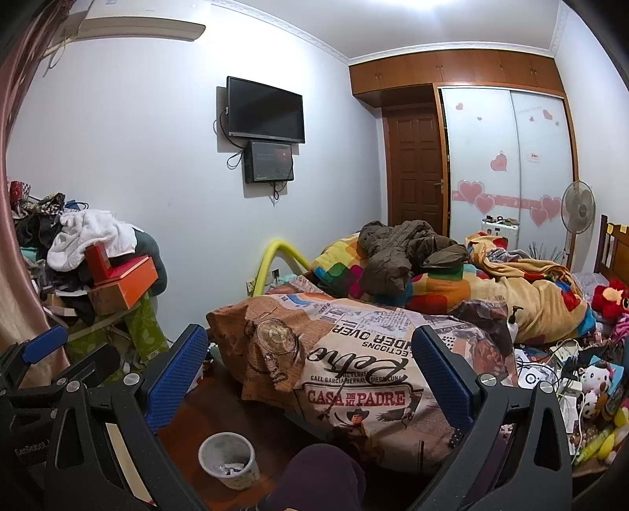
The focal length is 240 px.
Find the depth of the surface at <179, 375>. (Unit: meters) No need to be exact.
Approx. 0.09 meters
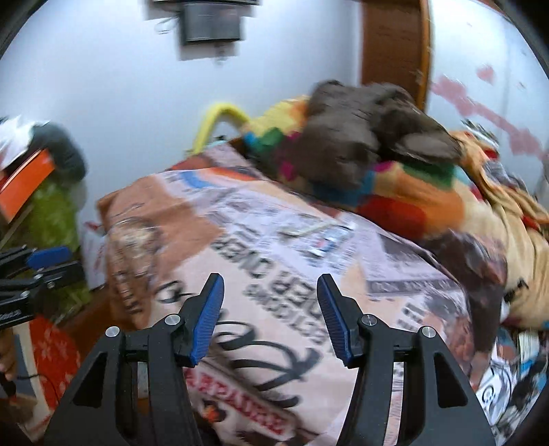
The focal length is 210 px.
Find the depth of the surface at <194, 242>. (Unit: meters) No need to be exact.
Approx. 0.38 meters
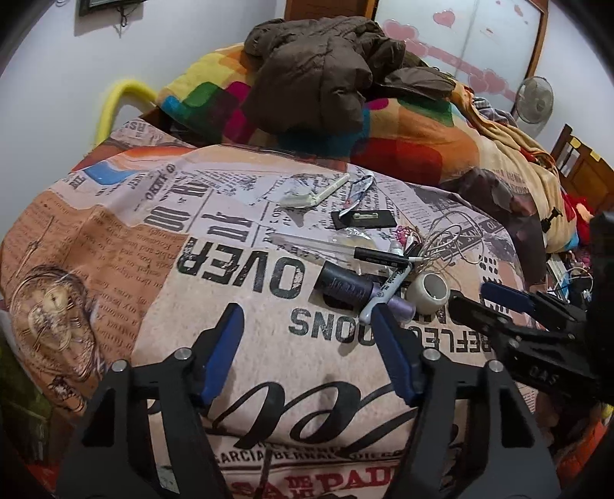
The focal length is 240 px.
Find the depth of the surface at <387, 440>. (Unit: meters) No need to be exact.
Approx. 0.12 meters
